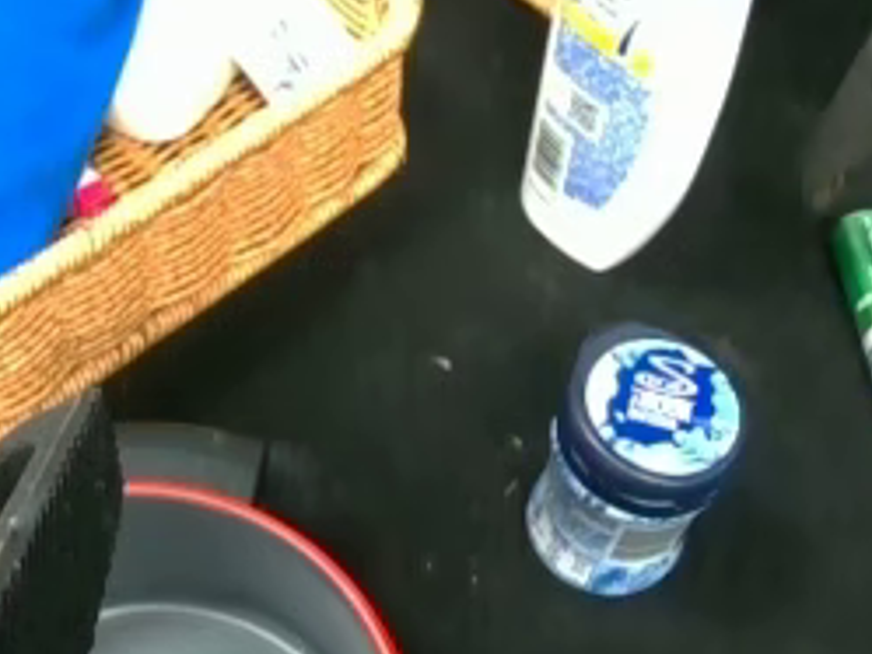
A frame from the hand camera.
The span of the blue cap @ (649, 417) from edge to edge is 43 mm.
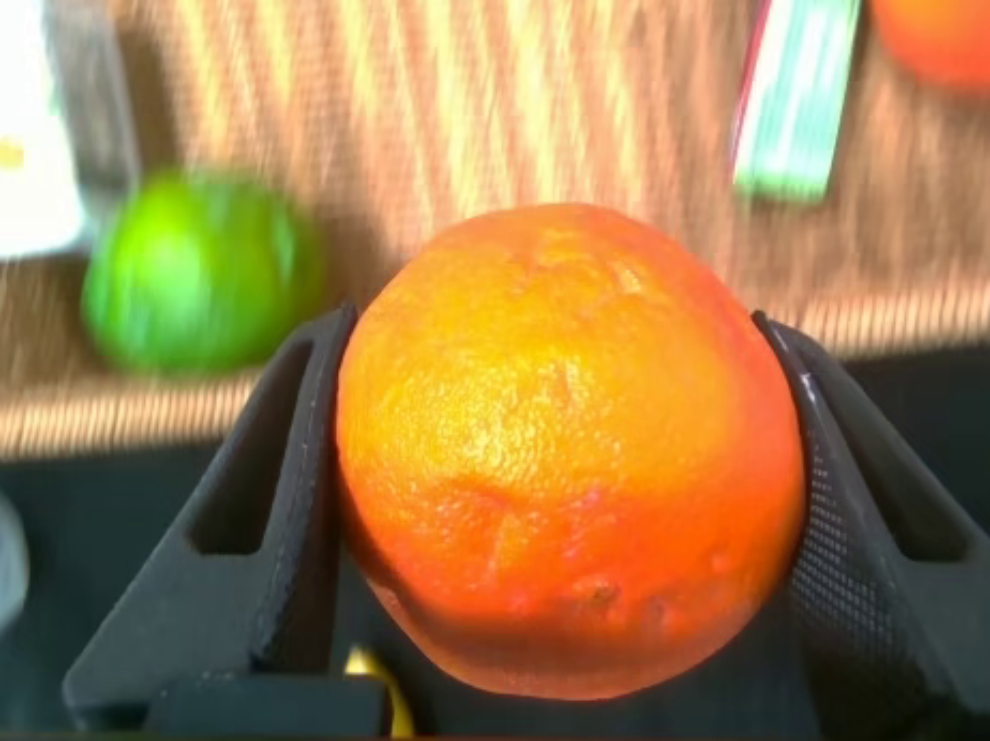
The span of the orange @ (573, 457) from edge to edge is 59 mm.
